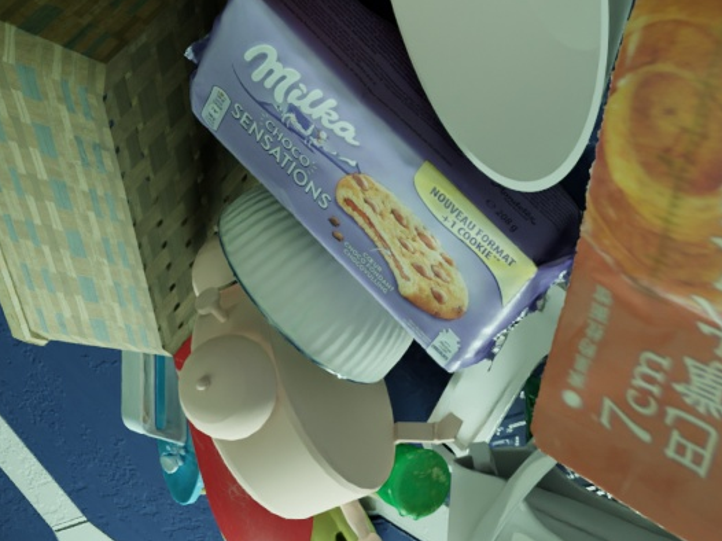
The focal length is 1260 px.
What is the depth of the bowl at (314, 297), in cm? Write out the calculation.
Opposite edges: (223, 211), (386, 375)
Physical span ≈ 11.7 cm
Span in pixels = √((386 − 223)² + (375 − 211)²) = 231 px
Depth = focal length × physical span ÷ span in pixels = 1260 × 11.7 ÷ 231 = 63.8 cm
